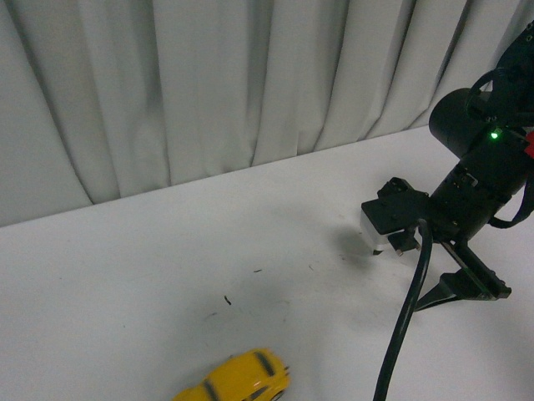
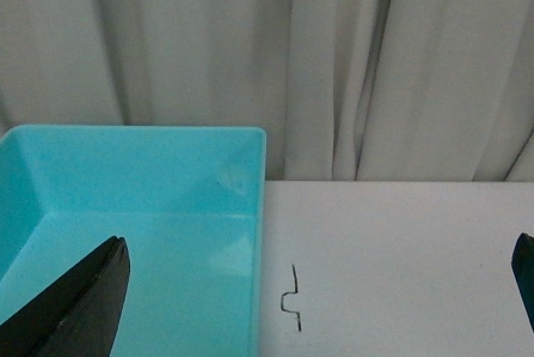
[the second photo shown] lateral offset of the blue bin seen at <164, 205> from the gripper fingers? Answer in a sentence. With respect to the gripper tips, the lateral displacement of the blue bin seen at <164, 205> is 11.8cm left.
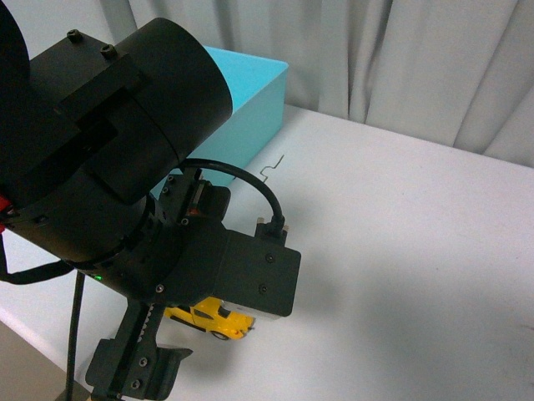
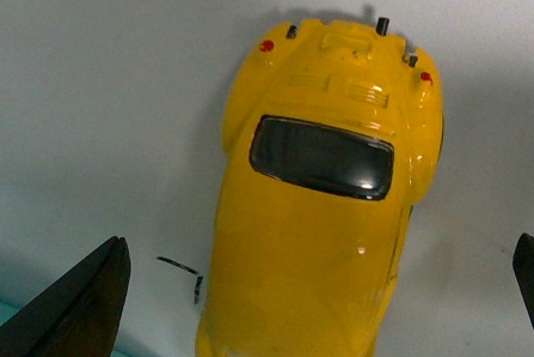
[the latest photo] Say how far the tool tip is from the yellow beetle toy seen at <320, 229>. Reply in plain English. Distance from the fingertips to the yellow beetle toy seen at <320, 229>: 1.8cm.
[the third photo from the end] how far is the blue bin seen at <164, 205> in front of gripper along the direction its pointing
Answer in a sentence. The forward offset of the blue bin seen at <164, 205> from the gripper's fingertips along the gripper's pointing direction is 31.5cm.
